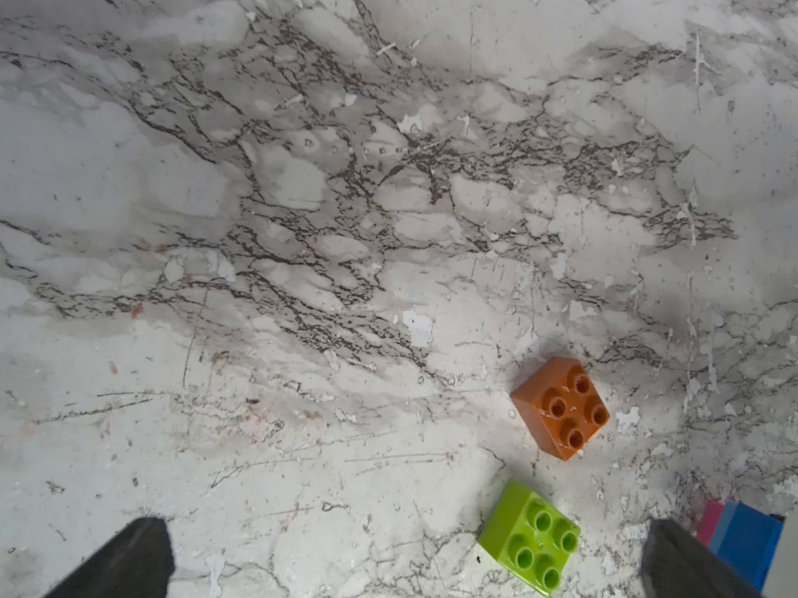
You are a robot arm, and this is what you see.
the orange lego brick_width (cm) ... 3.5
